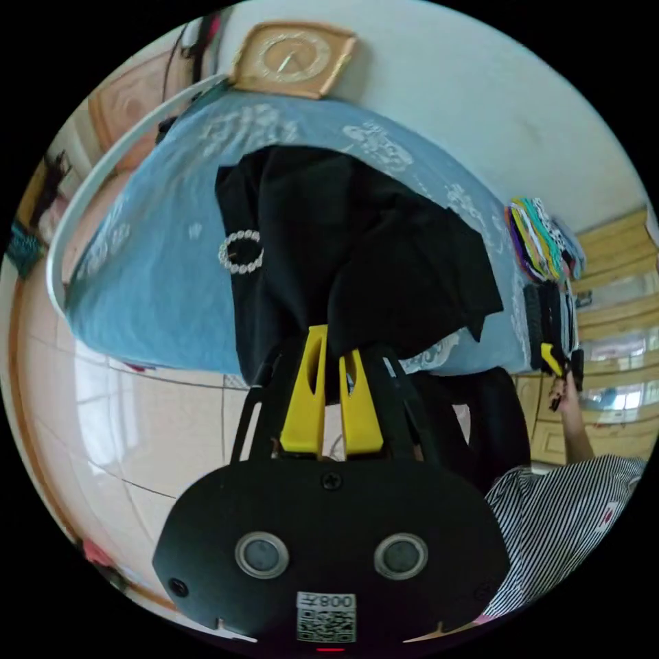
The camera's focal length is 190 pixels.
i need the depth for the point at 250,291
Answer in mm. Answer in a sentence.
=> The range from the camera to the point at 250,291 is 321 mm.
Compare the depth of the point at 176,376 and the point at 496,266. Which is farther? Answer in a sentence.
=> Ranking the point at 176,376 and the point at 496,266 by depth, the farther comes out as the point at 176,376.
the depth at the point at 171,358 (mm)? Answer in a sentence.
=> In camera coordinates, the point at 171,358 has a depth of 289 mm.
The point at 194,450 and the point at 496,266: distance (mm)? Answer in a sentence.
=> The distance separating the point at 194,450 and the point at 496,266 is roughly 1914 mm.
Where along the depth axis is the point at 194,450, counting from the camera (mm)? Answer in a sentence.
=> The point at 194,450 lies at roughly 839 mm from the camera.
